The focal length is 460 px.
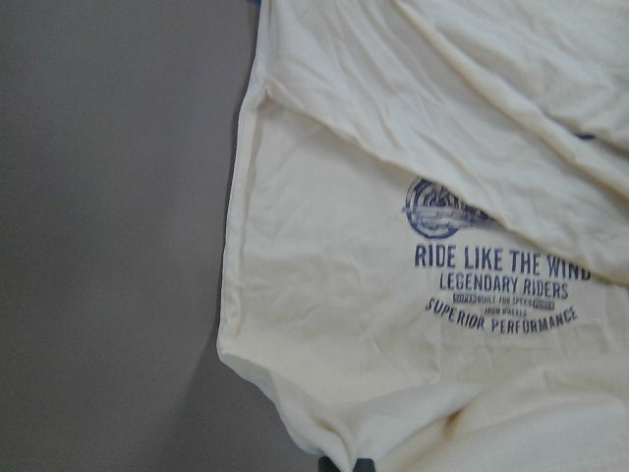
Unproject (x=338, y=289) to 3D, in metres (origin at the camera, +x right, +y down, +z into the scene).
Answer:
(0.017, 0.036, 0.322)

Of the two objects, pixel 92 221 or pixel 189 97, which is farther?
pixel 189 97

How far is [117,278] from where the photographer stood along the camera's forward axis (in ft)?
0.968

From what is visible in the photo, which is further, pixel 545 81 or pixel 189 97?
pixel 545 81

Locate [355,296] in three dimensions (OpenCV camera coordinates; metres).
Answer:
(0.028, 0.041, 0.324)

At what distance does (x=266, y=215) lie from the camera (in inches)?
12.61

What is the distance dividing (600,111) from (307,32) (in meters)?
0.257

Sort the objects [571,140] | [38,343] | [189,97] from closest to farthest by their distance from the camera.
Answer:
[38,343] → [189,97] → [571,140]

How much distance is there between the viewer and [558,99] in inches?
14.93

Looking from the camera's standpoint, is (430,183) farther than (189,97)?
Yes

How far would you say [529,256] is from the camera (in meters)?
0.359

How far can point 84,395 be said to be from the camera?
0.930 ft

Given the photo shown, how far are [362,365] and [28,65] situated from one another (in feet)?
0.985

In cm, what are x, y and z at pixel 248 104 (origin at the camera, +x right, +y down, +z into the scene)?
(-4.8, -9.5, 32.5)

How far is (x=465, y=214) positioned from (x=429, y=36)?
0.140 metres

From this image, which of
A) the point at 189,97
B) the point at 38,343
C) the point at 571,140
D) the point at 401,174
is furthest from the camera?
the point at 571,140

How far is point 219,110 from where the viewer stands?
0.321 metres

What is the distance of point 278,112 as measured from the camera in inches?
12.96

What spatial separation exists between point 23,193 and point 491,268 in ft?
1.083

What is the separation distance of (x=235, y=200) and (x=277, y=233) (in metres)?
0.037

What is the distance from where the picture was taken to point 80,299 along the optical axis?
28.9 centimetres

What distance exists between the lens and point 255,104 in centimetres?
32.6

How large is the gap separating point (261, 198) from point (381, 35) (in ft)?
0.519
